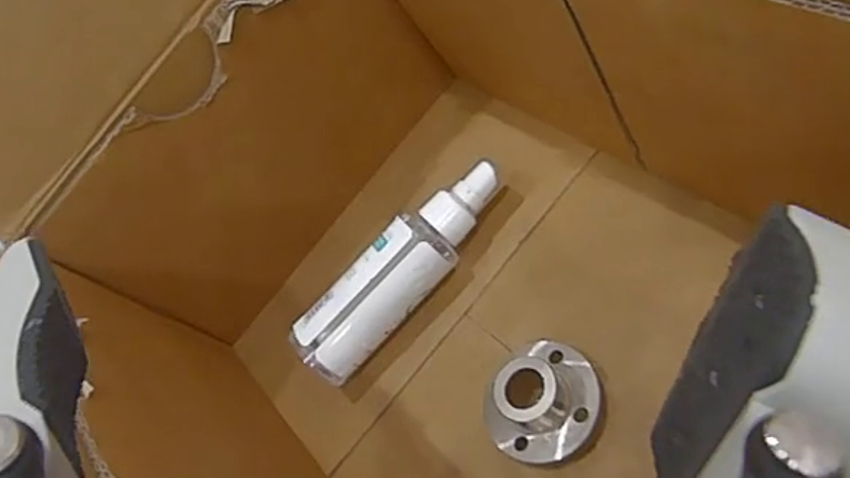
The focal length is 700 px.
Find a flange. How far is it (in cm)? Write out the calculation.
Position in the image: (542, 403)
Edge pixels: (526, 463), (566, 345)
Apparent size = sqrt((566 - 526)^2 + (463 - 345)^2) = 125 px
Physical size: about 5.5 cm
Distance from the camera = focal length * physical size / apparent size = 700 * 5.5 / 125 = 30.8 cm
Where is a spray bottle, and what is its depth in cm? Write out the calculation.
Position in the image: (391, 275)
Edge pixels: (308, 366), (496, 168)
Apparent size = sqrt((496 - 308)^2 + (366 - 168)^2) = 273 px
Physical size: about 13.8 cm
Distance from the camera = focal length * physical size / apparent size = 700 * 13.8 / 273 = 35.4 cm
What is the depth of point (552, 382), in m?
0.295
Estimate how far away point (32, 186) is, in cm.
32.2
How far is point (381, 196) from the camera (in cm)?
42.5
